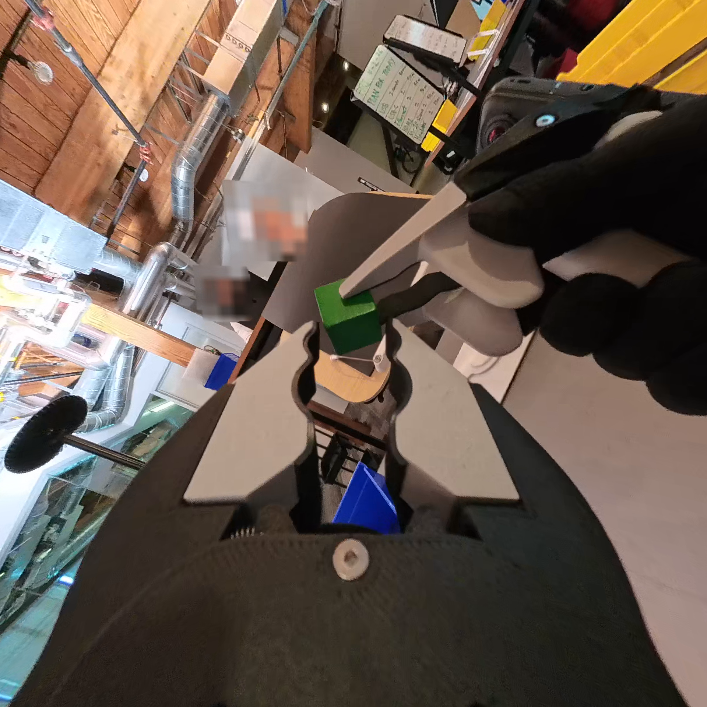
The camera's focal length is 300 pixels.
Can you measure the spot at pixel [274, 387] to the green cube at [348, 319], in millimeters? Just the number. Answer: 52
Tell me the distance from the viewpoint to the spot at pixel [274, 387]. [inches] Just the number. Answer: 3.6
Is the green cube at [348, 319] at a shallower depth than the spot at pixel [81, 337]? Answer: Yes
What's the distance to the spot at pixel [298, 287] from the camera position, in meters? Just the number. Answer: 0.587
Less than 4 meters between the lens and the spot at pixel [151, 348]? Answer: Yes
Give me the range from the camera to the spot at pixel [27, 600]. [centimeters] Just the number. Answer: 383.5
